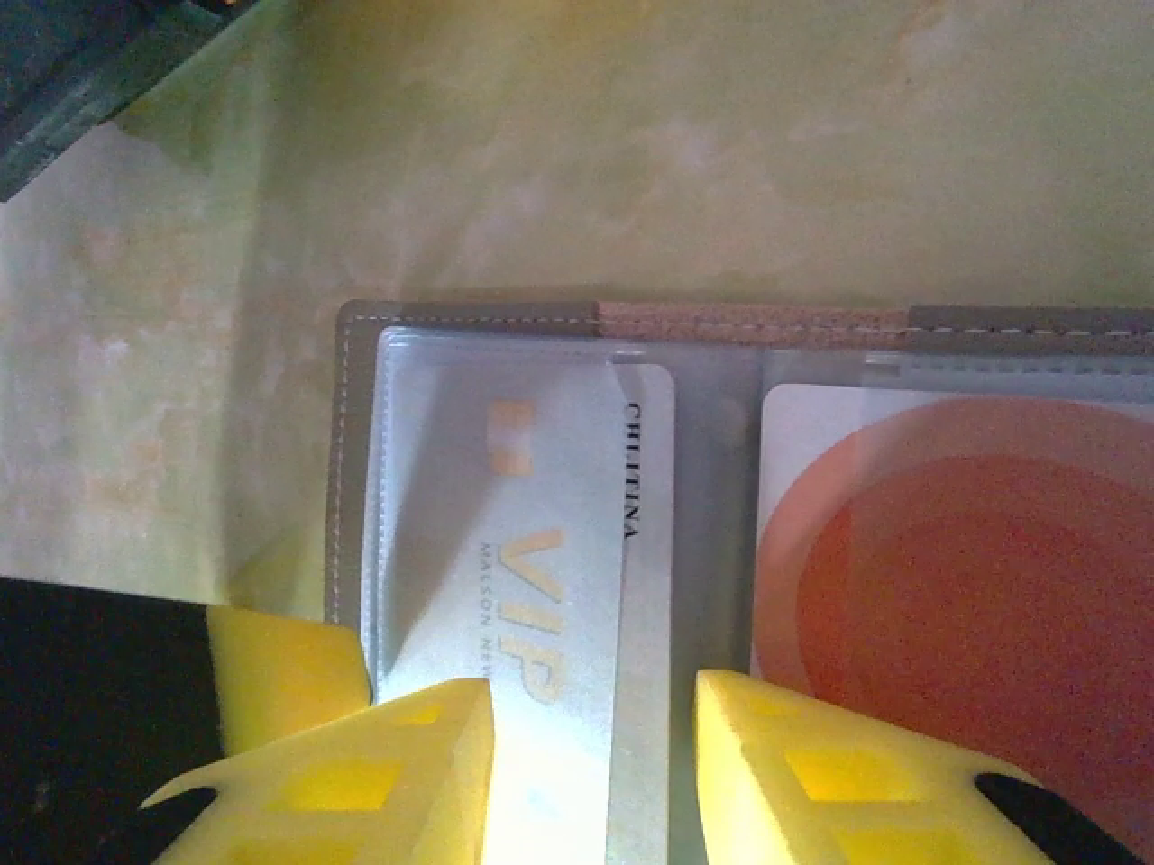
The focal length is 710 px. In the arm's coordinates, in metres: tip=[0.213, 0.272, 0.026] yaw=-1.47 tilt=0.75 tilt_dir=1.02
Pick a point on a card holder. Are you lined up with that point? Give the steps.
Card holder: at (469, 321)
Where the gripper would land, going straight down: (614, 697)
Gap right in the picture ≈ -0.034 m
Gap up in the picture ≈ 0.057 m
Picture right, in the arm's axes = (cos(yaw), sin(yaw)) = (cos(-1.47), sin(-1.47)) = (0.101, -0.995)
Picture up, in the arm's axes = (-sin(yaw), cos(yaw)) = (0.995, 0.101)
Move = gap right · picture right + gap up · picture up = -0.034 · (0.101, -0.995) + 0.057 · (0.995, 0.101) = (0.053, 0.040) m
Goal = tip + move = (0.213, 0.272) + (0.053, 0.040) = (0.266, 0.312) m
Length of the move = √(0.053² + 0.040²) = 0.066 m
Lined up (within 0.02 m)? 0.066 ≥ 0.02, so no
